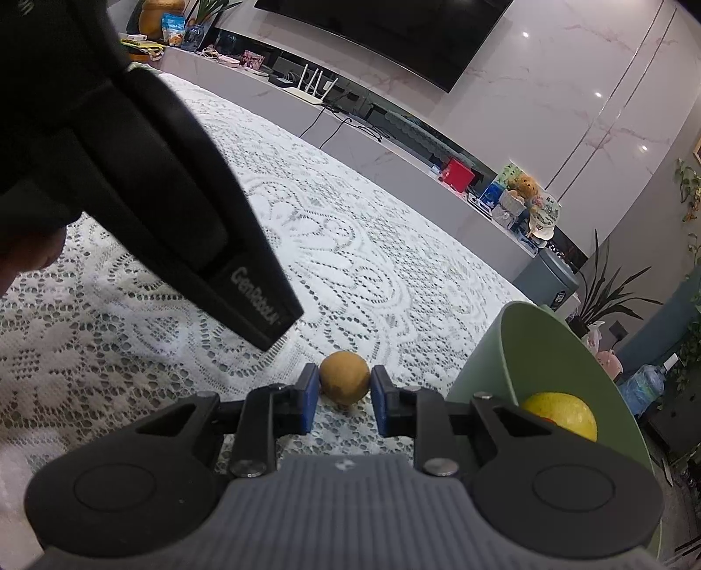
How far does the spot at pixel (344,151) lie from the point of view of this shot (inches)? It's about 56.4 in away.
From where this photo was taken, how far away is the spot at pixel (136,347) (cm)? Approximately 13.1 cm.
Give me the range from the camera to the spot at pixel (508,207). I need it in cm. 146.2 cm or so.
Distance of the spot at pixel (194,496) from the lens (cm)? 4.4 cm.
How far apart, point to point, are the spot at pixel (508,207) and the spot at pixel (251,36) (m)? About 1.781 m apart.
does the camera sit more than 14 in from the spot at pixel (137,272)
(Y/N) N.
